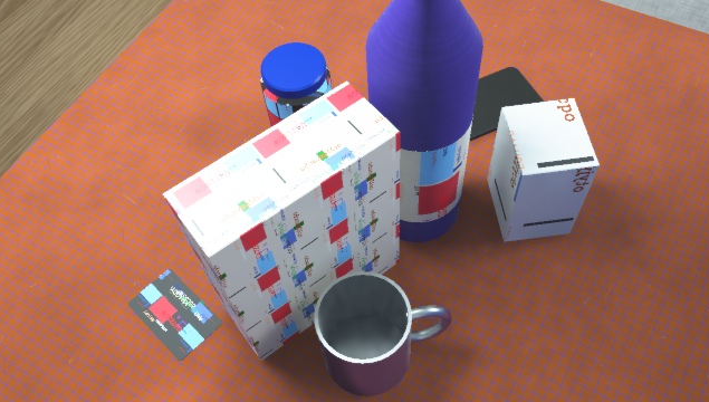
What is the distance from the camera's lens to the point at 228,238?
461 mm

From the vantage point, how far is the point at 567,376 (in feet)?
2.007

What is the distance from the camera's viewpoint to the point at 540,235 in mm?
682

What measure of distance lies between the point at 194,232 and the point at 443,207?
0.869 feet

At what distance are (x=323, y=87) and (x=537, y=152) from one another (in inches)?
9.03

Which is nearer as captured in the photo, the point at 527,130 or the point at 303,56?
the point at 527,130

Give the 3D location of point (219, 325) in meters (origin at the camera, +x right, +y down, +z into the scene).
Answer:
(-0.130, 0.120, 0.653)

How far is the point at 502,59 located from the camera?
81.5cm

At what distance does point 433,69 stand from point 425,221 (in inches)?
8.03

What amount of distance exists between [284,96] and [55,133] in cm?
30.0

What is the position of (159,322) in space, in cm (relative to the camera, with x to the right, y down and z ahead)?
(-19.0, 11.8, 65.8)

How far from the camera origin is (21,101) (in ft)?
6.560

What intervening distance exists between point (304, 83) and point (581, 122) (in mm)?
265

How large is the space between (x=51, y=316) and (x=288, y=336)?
241 millimetres

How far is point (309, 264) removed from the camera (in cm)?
55.7

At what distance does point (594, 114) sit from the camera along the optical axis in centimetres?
76.5

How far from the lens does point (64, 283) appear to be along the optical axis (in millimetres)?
687

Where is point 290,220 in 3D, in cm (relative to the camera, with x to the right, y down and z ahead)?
(-4.6, 1.4, 49.0)

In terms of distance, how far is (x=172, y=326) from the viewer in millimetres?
655
